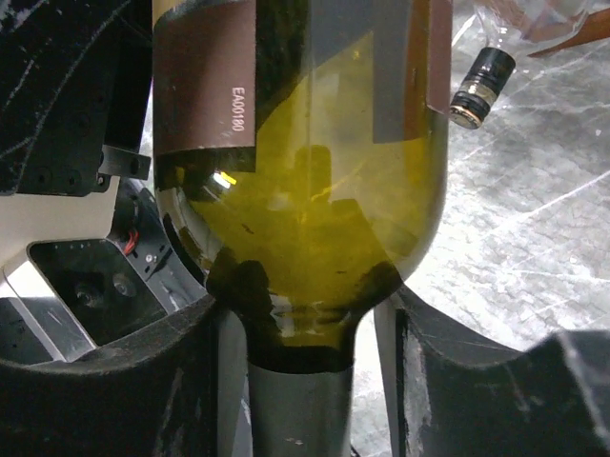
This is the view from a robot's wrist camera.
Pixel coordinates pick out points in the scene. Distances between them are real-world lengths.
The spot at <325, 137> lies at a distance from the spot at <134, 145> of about 3.9 inches.
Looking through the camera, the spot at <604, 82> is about 12.9 inches away.
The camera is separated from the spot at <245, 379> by 5.3 inches.
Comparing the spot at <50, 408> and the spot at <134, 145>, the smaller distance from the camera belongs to the spot at <50, 408>.
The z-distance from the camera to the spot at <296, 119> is 3.3 inches.
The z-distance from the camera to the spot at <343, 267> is 3.6 inches.
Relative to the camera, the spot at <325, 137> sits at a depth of 3.3 inches.
